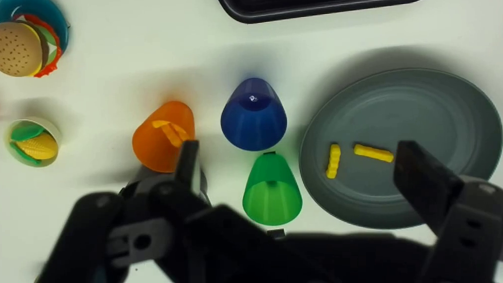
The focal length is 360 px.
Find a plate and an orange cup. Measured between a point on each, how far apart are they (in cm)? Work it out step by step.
Plate: at (446, 111), depth ~ 47.8 cm
Orange cup: at (155, 145), depth ~ 48.9 cm
Difference across the image ~ 38.8 cm
Depth difference = 48.9 - 47.8 = 1.1 cm
Straight-line distance = sqrt(difference across the image**2 + depth difference**2) = sqrt(38.8**2 + 1.1**2) = 38.8 cm
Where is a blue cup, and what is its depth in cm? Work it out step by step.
Position in the image: (253, 117)
Edge pixels: (235, 146), (274, 91)
Size in pixels = sqrt((274 - 235)**2 + (146 - 91)**2) = 67 px
Actual size ~ 8.3 cm
Depth = focal length * actual size / size in pixels = 360 * 8.3 / 67 = 44.6 cm
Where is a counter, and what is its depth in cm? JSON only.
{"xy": [129, 1], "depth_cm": 45.4}
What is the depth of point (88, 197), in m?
0.107
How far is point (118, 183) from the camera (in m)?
0.592
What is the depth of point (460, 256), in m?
0.079
